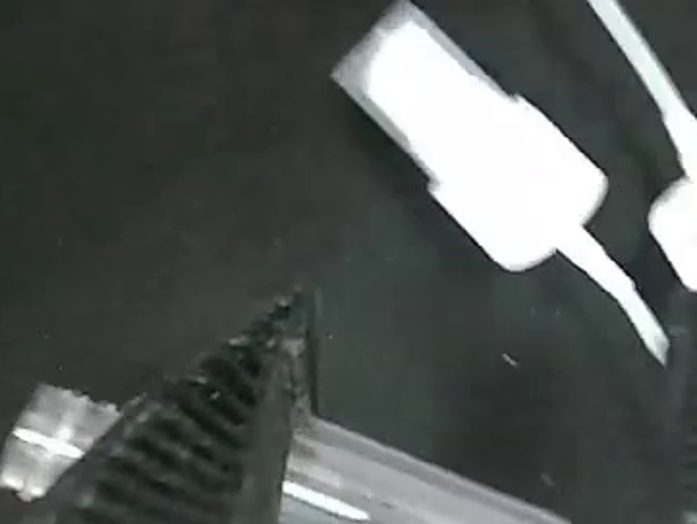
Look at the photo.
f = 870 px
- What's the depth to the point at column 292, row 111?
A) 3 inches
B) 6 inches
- B)
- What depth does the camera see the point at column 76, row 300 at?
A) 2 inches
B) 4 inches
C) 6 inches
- C)
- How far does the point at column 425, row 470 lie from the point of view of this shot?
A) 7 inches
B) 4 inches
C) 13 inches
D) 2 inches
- A)
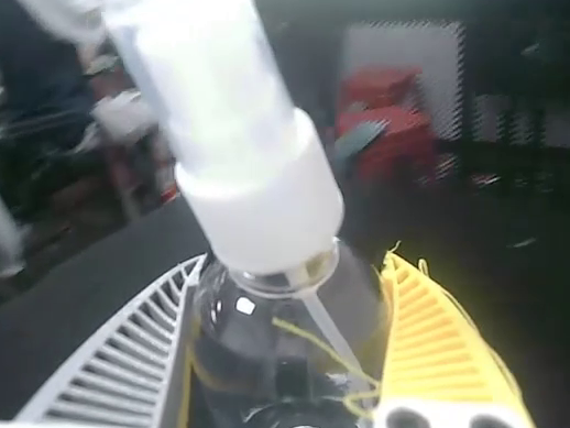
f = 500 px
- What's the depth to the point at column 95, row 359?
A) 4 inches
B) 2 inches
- A)
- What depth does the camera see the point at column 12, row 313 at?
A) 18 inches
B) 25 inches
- A)
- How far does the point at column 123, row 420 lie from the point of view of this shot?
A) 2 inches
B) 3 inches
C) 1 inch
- B)
